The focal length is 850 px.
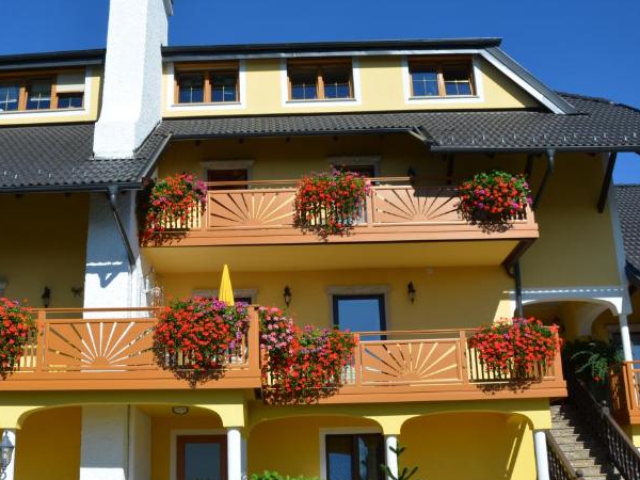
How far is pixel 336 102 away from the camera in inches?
774

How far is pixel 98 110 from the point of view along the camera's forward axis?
19.1 m

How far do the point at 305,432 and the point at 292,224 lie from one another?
13.9 ft

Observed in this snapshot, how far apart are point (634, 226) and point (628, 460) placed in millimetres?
6038

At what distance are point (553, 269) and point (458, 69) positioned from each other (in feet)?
17.2

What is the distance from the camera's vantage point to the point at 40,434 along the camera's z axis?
15.8 m

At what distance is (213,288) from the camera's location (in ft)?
59.1

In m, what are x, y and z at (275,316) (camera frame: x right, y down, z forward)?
(-0.79, 1.35, 15.11)

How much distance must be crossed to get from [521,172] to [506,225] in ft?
7.77

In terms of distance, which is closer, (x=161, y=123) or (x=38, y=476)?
(x=38, y=476)

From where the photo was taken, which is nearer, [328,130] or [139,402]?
[139,402]

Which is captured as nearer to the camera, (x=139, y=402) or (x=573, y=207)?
(x=139, y=402)

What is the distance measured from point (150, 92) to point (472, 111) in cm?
722

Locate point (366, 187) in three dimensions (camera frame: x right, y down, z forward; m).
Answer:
(0.90, -1.04, 16.94)

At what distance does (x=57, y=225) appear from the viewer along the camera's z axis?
17.3 meters

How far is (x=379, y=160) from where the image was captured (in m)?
18.9

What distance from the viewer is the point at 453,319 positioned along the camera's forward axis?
18079 mm

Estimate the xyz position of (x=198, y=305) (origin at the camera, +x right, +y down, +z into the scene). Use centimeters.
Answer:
(-201, 109, 1408)

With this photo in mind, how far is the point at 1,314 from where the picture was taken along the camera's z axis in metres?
14.0

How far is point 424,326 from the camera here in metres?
18.0

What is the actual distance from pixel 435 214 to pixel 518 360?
3.18 m
